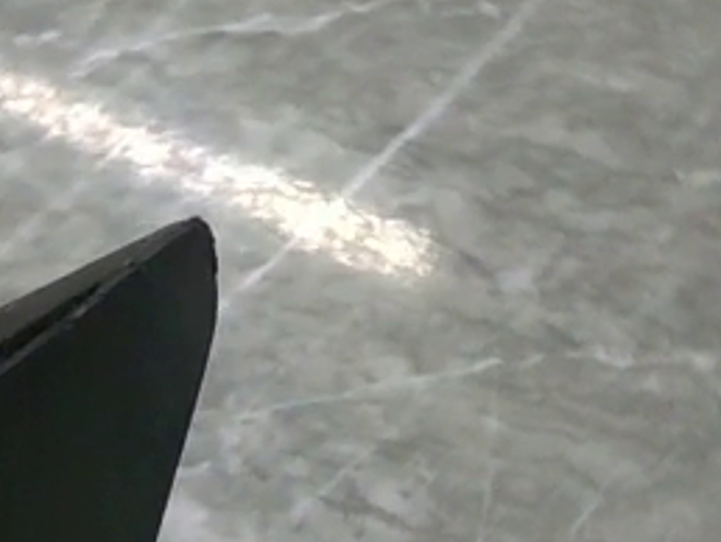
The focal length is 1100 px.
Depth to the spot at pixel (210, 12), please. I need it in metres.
Approximately 0.440 meters

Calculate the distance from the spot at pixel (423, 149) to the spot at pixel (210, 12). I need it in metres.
Approximately 0.103 meters

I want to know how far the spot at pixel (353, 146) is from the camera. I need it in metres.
Approximately 0.419 meters

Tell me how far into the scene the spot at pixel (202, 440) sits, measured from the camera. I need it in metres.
Approximately 0.411 meters

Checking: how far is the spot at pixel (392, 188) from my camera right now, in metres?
Approximately 0.413 meters

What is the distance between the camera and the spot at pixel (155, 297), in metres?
Approximately 0.137 meters

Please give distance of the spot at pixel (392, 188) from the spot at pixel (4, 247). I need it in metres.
Approximately 0.146 meters

